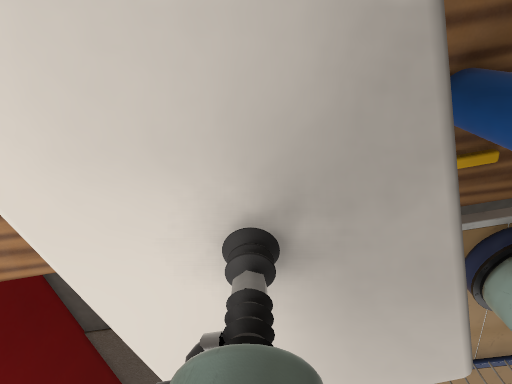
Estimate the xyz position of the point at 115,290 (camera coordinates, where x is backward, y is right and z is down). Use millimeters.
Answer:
(-135, -66, 46)

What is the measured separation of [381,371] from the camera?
6.46 inches

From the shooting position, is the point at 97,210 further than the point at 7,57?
Yes

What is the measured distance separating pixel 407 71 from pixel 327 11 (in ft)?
0.10

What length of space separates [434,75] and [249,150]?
0.06m

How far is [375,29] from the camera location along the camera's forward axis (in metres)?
0.08

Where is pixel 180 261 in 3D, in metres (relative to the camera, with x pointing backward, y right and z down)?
(-0.126, -0.033, 0.031)

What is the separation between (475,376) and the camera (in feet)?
2.21

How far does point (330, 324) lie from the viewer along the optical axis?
0.476 ft

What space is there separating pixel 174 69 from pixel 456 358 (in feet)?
0.66

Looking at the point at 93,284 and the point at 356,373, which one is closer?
the point at 93,284

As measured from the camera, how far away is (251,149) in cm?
10.1

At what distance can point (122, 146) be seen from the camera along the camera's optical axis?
10.1cm

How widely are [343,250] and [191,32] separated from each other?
0.10 m

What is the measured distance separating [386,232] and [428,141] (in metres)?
0.04

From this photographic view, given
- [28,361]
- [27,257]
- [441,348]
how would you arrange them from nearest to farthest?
[441,348], [27,257], [28,361]

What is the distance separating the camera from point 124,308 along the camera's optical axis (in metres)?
0.14

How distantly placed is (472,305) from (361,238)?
0.64m

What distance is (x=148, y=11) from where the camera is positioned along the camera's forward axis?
82mm

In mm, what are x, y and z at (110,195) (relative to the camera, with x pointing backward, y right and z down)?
(-110, -56, 1)

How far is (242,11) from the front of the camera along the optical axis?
0.08 m

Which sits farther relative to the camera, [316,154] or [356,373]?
[356,373]

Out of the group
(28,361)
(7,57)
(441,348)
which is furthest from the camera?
(28,361)
